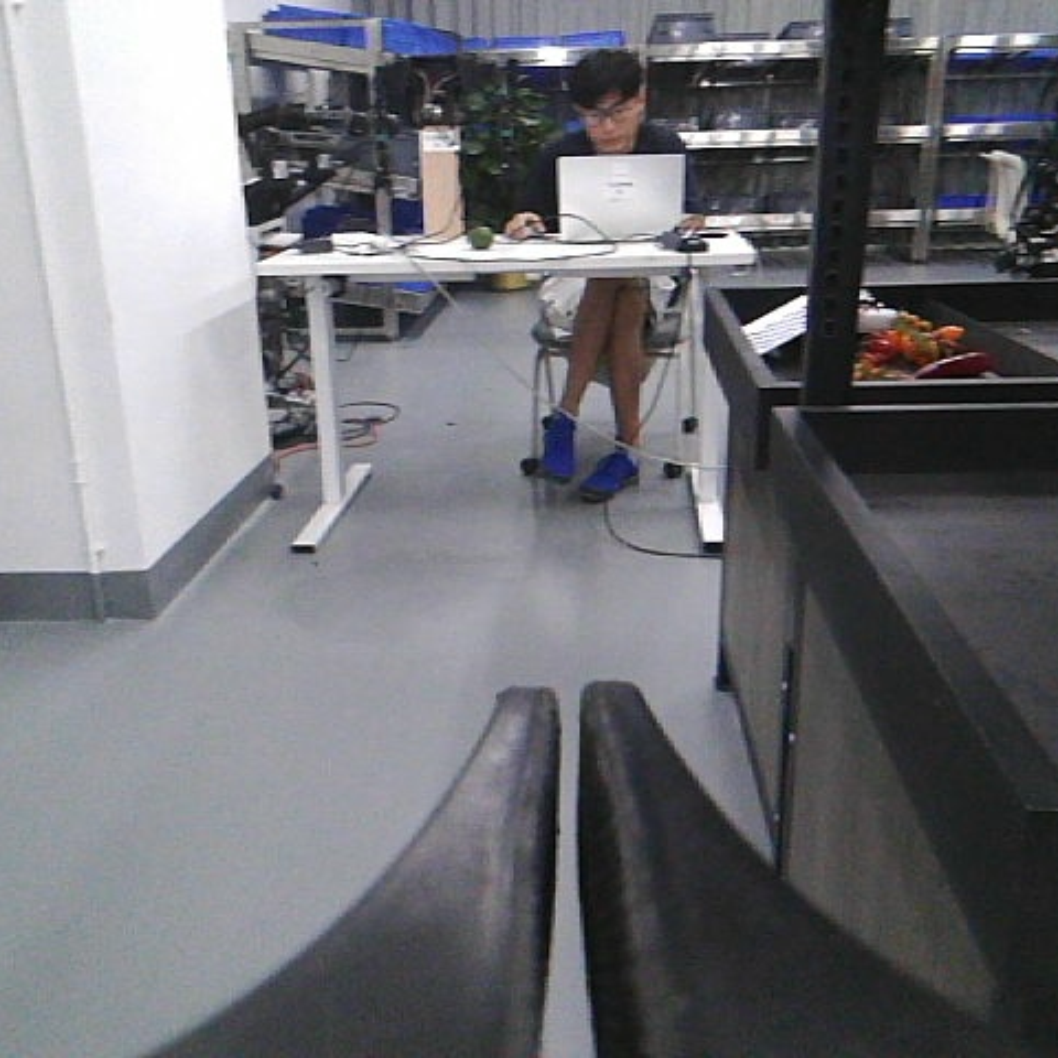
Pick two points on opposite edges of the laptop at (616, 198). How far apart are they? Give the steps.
True size ≈ 32.6 cm
Edge pixels: (558, 198), (684, 198)
Size in pixels = 684 − 558 = 126 px
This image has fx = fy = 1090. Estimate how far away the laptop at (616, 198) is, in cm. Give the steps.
Depth = focal length × true size ÷ size in pixels = 1090 × 32.6 ÷ 126 = 282.0 cm
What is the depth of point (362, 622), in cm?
246.0
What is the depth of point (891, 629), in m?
0.694
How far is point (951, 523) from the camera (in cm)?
100.0
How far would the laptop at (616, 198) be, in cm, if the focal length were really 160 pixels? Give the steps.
Depth = focal length × true size ÷ size in pixels = 160 × 32.6 ÷ 126 = 41.4 cm
